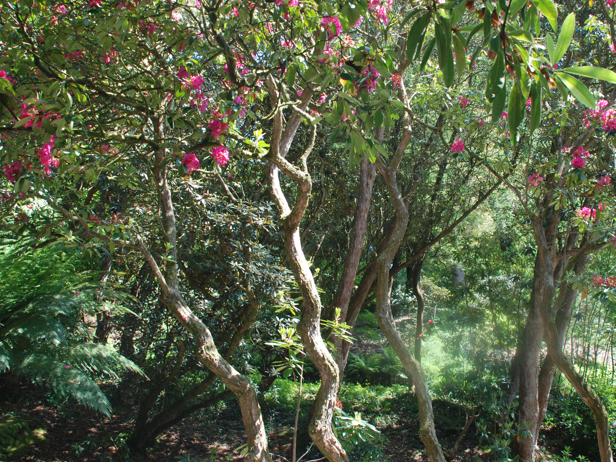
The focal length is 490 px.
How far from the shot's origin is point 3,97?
200cm

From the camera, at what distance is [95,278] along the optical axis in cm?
430

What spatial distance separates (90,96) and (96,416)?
4120 mm

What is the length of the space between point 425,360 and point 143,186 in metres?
6.54

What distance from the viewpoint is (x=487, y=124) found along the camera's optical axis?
4147 mm

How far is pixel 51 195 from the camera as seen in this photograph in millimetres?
3419

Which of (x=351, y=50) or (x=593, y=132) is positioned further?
(x=593, y=132)

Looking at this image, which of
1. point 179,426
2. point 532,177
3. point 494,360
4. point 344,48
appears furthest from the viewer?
point 494,360

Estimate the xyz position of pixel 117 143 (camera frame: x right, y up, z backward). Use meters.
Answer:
(-1.09, 0.51, -2.95)

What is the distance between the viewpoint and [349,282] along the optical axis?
5428 millimetres

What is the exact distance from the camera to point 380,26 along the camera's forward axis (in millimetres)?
3828

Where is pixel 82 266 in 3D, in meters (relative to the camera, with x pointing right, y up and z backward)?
(-1.99, -0.31, -4.67)

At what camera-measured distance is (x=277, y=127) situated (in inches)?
114

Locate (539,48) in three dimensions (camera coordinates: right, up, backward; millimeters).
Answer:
(522, 412, -1025)

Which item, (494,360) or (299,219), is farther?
(494,360)

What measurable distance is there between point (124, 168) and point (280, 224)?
3.90 ft

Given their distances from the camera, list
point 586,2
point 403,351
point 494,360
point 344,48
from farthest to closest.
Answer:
point 494,360 → point 586,2 → point 403,351 → point 344,48

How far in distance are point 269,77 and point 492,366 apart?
22.8 ft

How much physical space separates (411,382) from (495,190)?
132 inches

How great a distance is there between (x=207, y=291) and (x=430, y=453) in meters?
2.42

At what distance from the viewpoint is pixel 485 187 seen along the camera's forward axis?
685cm

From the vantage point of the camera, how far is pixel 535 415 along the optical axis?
581 cm

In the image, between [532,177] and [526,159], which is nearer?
[532,177]
